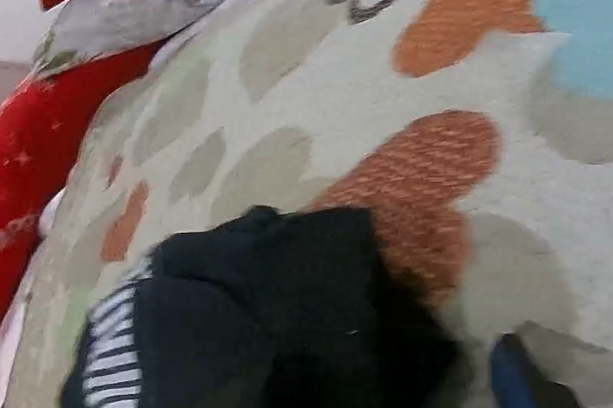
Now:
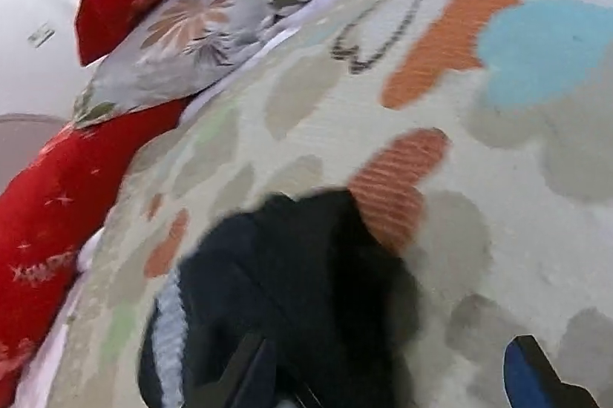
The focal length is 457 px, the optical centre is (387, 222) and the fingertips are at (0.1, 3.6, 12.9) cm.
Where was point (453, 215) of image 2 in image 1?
[515, 258]
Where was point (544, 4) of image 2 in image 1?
out of view
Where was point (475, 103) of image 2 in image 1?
[539, 83]
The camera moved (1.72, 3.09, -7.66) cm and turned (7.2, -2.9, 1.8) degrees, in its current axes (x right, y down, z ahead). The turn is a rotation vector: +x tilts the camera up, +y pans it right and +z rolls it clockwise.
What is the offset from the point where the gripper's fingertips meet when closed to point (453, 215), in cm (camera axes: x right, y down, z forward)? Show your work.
Same point in image 1: (515, 258)
Lens distortion: small
With the camera's turn undone = (515, 258) rotated by (-7.2, 2.9, -1.8) degrees = (545, 313)
Disparity in y = 313 - 215 = 98 px
Pixels from centre = 313 - 222 = 91 px
Depth = (focal length · move down - pixels from centre · move ahead) / disparity = (457 · 3.09 - 91 · (-7.66)) / 98 = (1412.13 - (-697.06)) / 98 = 2109.19 / 98 = 21.5 cm
Right of the camera = (x - centre x) · depth / focal length = (453 - 387) · 21.5 / 457 = 3.1 cm
Down from the camera = (y - centre y) · depth / focal length = (215 - 222) · 21.5 / 457 = -0.3 cm
From the fingertips = (right, down, depth) - fingertips = (3.1, -0.3, 21.5) - (0.1, 3.6, 12.9) = (3.0, -3.9, 8.6) cm
Is that point where the fingertips would close? no
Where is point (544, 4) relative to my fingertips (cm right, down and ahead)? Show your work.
Same point in image 1: out of view, so can't triangulate
Depth ≈ 24.7 cm
Right of the camera ≈ 9.7 cm
Down from the camera ≈ -13.5 cm
From the fingertips = (right, down, depth) - fingertips = (9.7, -13.5, 24.7) - (0.1, 3.6, 12.9) = (9.6, -17.1, 11.8) cm
Is that point where the fingertips would close? no
